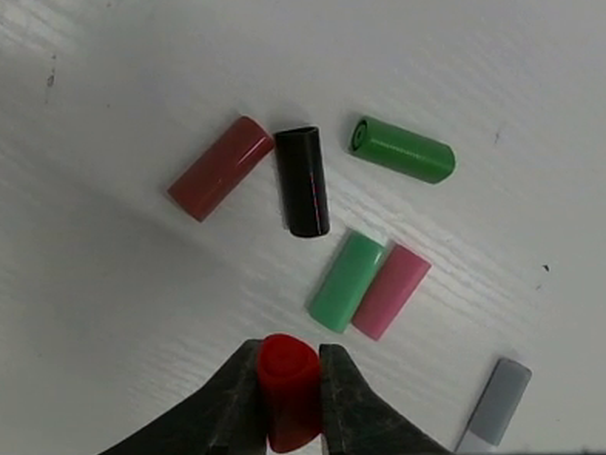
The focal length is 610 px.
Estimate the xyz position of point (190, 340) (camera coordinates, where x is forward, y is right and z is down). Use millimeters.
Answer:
(178, -34, 34)

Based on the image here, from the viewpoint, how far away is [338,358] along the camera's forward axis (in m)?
0.125

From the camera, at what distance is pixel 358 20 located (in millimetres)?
174

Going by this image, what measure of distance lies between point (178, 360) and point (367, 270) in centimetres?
6.3

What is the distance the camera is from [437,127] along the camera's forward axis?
7.42 inches

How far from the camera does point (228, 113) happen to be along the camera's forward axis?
0.553 feet

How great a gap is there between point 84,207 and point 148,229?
0.018m

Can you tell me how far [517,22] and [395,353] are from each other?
11.2 centimetres

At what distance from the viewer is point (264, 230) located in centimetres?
17.8

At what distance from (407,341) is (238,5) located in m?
0.116

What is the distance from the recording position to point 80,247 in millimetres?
164

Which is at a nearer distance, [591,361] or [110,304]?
[110,304]

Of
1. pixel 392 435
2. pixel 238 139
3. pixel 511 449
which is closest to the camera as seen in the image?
pixel 392 435

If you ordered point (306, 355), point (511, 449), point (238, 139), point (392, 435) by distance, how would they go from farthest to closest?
point (511, 449) > point (238, 139) > point (306, 355) > point (392, 435)

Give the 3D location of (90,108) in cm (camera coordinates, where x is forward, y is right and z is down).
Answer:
(15.8, -5.4, -3.0)

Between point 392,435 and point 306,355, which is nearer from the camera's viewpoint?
point 392,435

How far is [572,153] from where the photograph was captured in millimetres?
206

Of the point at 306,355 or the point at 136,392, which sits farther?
the point at 136,392

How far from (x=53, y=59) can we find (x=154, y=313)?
0.071 meters

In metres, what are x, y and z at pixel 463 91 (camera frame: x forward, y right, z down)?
(0.189, 0.049, -0.041)

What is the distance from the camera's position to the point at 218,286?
0.177m

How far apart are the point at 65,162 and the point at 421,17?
0.351ft

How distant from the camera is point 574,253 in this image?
0.215 metres
